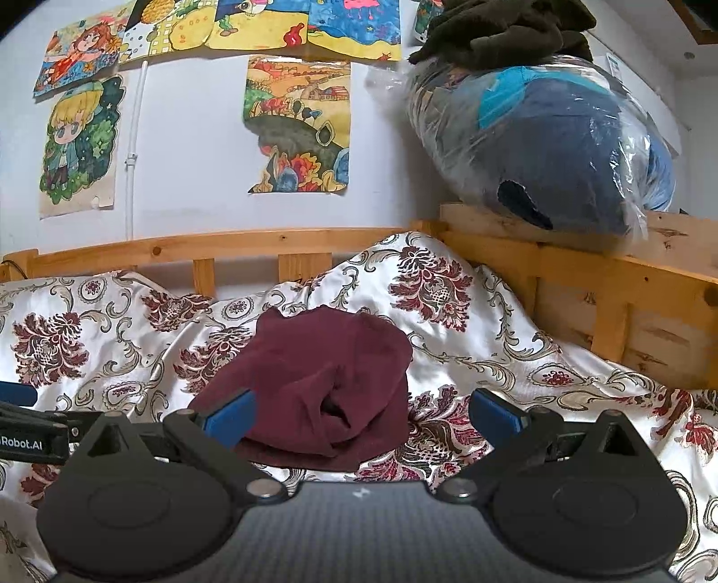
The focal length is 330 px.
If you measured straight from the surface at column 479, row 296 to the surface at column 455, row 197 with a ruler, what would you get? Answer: around 0.399 meters
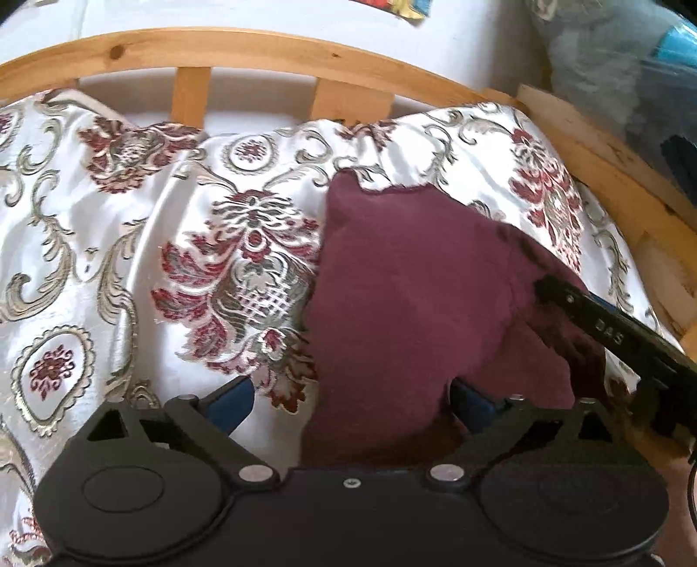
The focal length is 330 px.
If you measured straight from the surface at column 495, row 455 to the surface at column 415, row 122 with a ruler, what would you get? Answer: around 0.426 meters
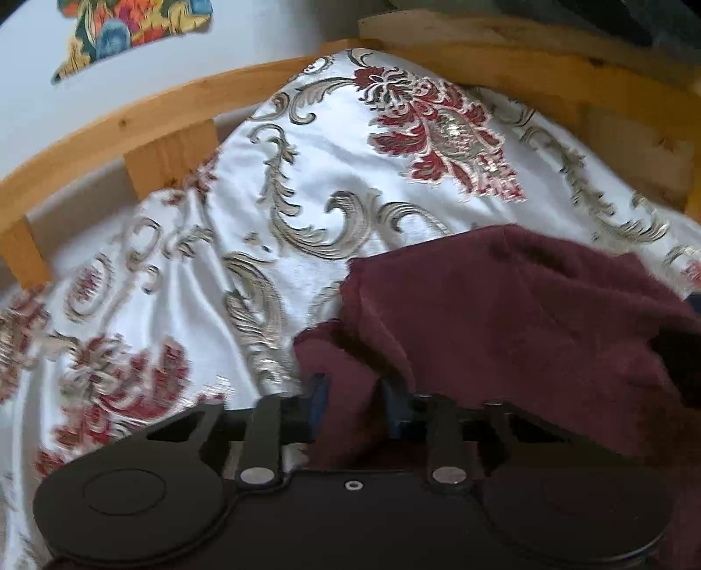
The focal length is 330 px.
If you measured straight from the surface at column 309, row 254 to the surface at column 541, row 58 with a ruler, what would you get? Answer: around 0.331 meters
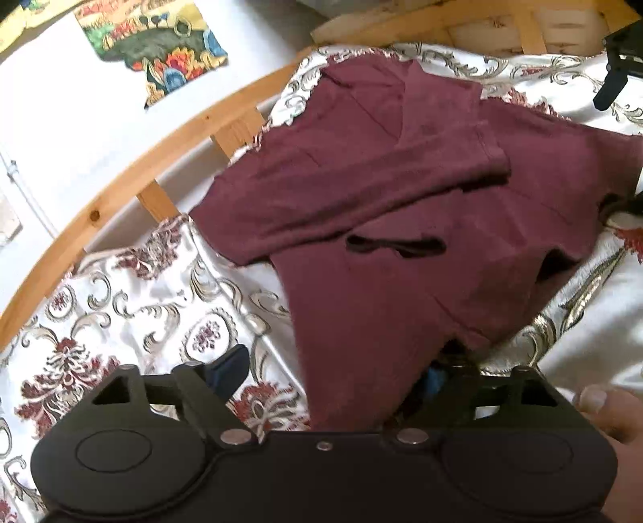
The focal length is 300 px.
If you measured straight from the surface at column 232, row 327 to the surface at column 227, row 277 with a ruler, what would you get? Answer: around 0.065 meters
